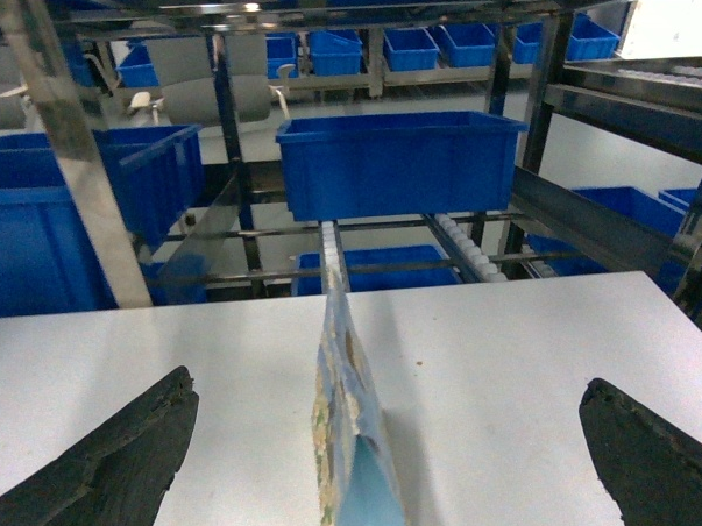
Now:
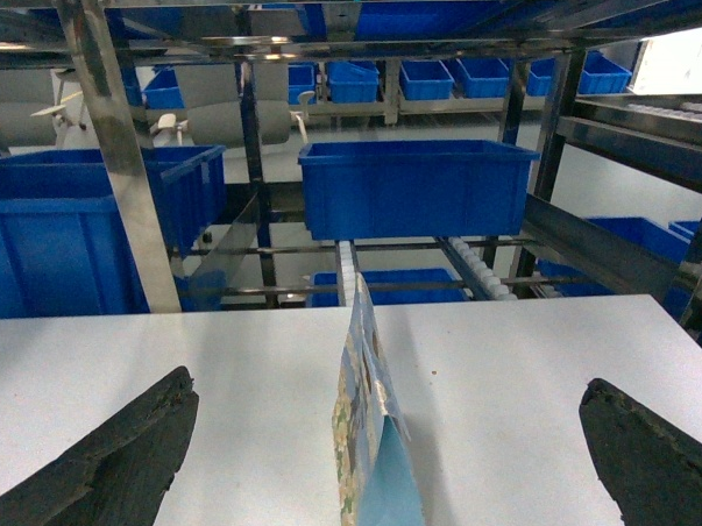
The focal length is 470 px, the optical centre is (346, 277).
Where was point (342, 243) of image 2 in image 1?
[325, 224]
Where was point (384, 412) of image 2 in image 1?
[356, 431]
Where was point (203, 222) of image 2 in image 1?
[180, 206]
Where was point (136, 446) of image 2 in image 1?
on the gripper
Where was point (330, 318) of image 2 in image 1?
[309, 309]
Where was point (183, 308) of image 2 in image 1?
[154, 302]
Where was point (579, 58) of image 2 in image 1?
[567, 22]
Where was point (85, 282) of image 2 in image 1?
[49, 277]
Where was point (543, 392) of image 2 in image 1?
[533, 381]
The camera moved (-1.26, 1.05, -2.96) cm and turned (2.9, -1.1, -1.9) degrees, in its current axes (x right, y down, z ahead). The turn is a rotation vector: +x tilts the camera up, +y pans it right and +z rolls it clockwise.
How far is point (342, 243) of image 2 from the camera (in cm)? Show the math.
In image 1: (325, 224)
Lens distortion: small
With the camera's turn undone = (325, 224) rotated by (-2.9, 1.1, 1.9) degrees = (335, 247)
Parallax in x = 335 - 342 = -7 px, too small to triangulate
Depth by eye ≈ 95.0 cm
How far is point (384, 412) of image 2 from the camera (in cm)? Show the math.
In image 1: (356, 431)
Lens distortion: small
With the camera's turn undone = (356, 431) rotated by (-2.9, 1.1, 1.9) degrees = (360, 458)
Parallax in y = 458 - 412 = 46 px
Pixels from centre = 458 - 277 = 181 px
Depth = (focal length × move down - pixels from centre × move ahead) / parallax = (470 × 1.05 - 181 × (-2.96)) / 46 = (493.5 - (-535.76)) / 46 = 1029.26 / 46 = 22.4 cm
